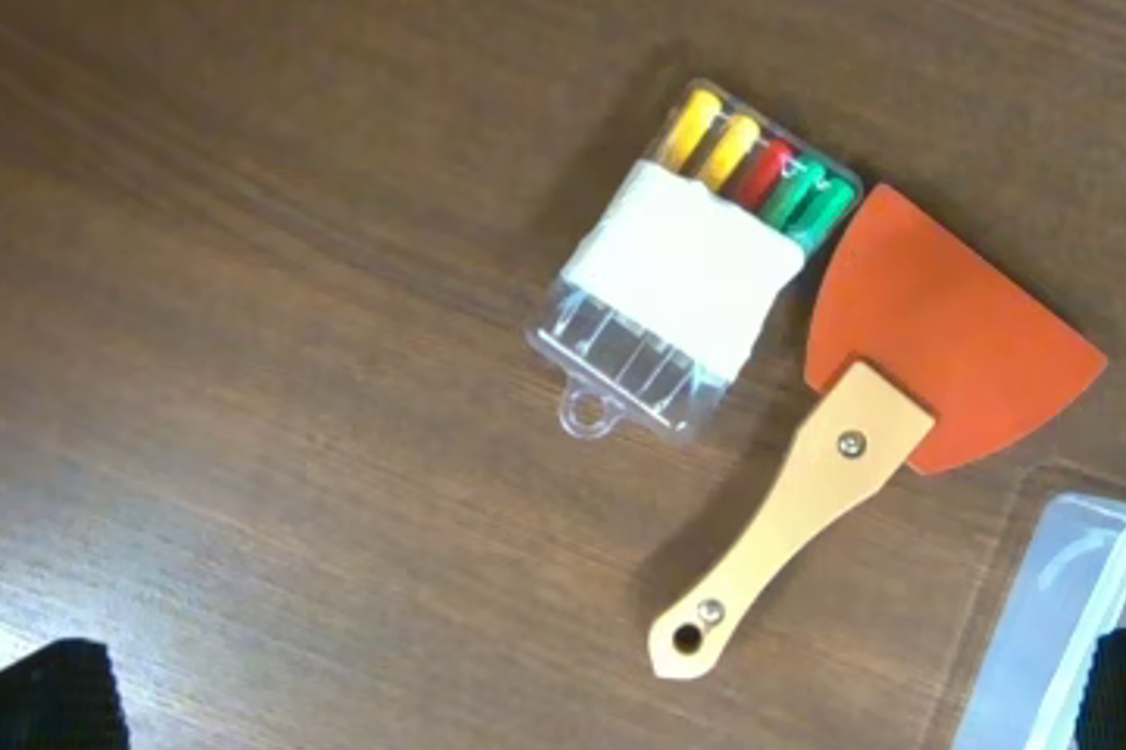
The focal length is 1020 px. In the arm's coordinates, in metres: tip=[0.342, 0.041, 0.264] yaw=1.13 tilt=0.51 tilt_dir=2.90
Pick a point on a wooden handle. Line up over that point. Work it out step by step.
Wooden handle: at (867, 423)
Spot straight below the gripper: (686, 454)
Offset right in the image ≈ 0.062 m
Offset up in the image ≈ 0.014 m
Image right, in the arm's axes = (cos(yaw), sin(yaw)) = (cos(1.13), sin(1.13)) = (0.427, 0.904)
Image up, in the arm's axes = (-sin(yaw), cos(yaw)) = (-0.904, 0.427)
Move = offset right * image right + offset up * image up = 0.062 * (0.427, 0.904) + 0.014 * (-0.904, 0.427) = (0.014, 0.062) m
Target = tip + move = (0.342, 0.041) + (0.014, 0.062) = (0.356, 0.103) m
Distance to move = sqrt(0.014^2 + 0.062^2) = 0.064 m
Lined up already (within 0.02 m)? 0.064 >= 0.02, so no
